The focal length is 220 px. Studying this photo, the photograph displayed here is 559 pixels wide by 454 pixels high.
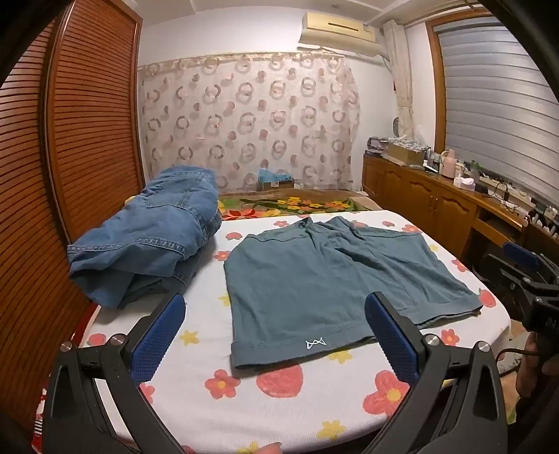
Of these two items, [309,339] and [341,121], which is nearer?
[309,339]

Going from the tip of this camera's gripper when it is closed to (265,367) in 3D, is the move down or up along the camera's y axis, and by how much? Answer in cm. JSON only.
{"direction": "down", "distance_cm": 9.8}

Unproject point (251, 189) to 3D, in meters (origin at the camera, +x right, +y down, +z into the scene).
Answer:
(-0.220, -0.462, 2.125)

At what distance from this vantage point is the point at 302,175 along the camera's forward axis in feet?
6.892

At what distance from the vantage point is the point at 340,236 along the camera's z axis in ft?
1.326

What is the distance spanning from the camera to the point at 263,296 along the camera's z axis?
0.895 ft

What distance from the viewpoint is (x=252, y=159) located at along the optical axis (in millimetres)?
2000

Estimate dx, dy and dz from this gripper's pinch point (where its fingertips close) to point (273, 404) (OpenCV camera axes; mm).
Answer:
(1, 118, 21)

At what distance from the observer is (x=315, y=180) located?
2130mm

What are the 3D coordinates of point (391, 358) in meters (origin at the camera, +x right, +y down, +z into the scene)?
(0.051, 0.053, 0.072)

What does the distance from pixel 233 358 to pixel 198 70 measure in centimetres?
222.6

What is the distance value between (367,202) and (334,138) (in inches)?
36.37

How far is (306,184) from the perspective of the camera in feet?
7.025

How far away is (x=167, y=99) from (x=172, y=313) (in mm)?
2236

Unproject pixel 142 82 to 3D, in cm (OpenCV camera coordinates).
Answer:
(-129.7, -152.0, 143.4)

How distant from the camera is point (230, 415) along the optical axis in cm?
14.0

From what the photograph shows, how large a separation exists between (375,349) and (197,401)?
19.4cm

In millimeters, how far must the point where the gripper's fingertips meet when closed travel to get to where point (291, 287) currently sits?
163

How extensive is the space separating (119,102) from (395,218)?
131.3 cm

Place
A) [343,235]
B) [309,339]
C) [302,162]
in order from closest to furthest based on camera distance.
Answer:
[309,339] < [343,235] < [302,162]

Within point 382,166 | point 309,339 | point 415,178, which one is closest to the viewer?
point 309,339

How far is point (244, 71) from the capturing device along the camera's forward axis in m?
1.569

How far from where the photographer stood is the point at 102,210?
72.9 centimetres

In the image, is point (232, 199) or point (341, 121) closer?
point (232, 199)

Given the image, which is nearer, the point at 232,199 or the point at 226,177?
the point at 232,199

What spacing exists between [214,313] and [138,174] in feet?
3.881

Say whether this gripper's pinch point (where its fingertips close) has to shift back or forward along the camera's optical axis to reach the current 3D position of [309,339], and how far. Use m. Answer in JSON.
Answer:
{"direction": "forward", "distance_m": 0.083}
